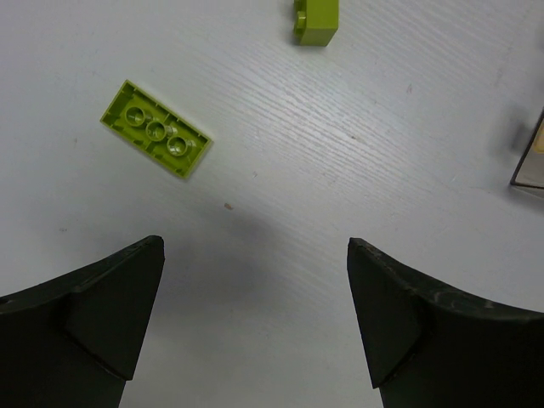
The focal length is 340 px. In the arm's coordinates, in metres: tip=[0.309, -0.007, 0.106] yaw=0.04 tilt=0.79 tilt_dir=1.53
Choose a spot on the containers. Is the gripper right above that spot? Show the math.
Containers: pixel (531, 162)
Spot straight below the gripper: (248, 217)
Offset right in the picture ≈ 0.201 m
Offset up in the picture ≈ 0.041 m
Picture right, in the arm's axes = (cos(yaw), sin(yaw)) = (cos(0.04), sin(0.04)) = (0.999, 0.040)
Picture up, in the arm's axes = (-sin(yaw), cos(yaw)) = (-0.040, 0.999)
Move = offset right * picture right + offset up * picture up = 0.201 * (0.999, 0.040) + 0.041 * (-0.040, 0.999) = (0.199, 0.049) m
Target = tip + move = (0.309, -0.007) + (0.199, 0.049) = (0.508, 0.042) m
Distance to move = sqrt(0.199^2 + 0.049^2) = 0.205 m
Lined up (within 0.02 m)? 0.205 >= 0.02, so no
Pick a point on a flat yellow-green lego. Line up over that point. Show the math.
Flat yellow-green lego: pixel (155, 130)
Spot straight below the gripper: (248, 217)
Offset right in the picture ≈ -0.062 m
Offset up in the picture ≈ 0.062 m
Picture right, in the arm's axes = (cos(yaw), sin(yaw)) = (cos(0.04), sin(0.04)) = (0.999, 0.040)
Picture up, in the arm's axes = (-sin(yaw), cos(yaw)) = (-0.040, 0.999)
Move = offset right * picture right + offset up * picture up = -0.062 * (0.999, 0.040) + 0.062 * (-0.040, 0.999) = (-0.064, 0.059) m
Target = tip + move = (0.309, -0.007) + (-0.064, 0.059) = (0.245, 0.052) m
Distance to move = sqrt((-0.064)^2 + 0.059^2) = 0.087 m
Already lined up (within 0.02 m)? 0.087 >= 0.02, so no
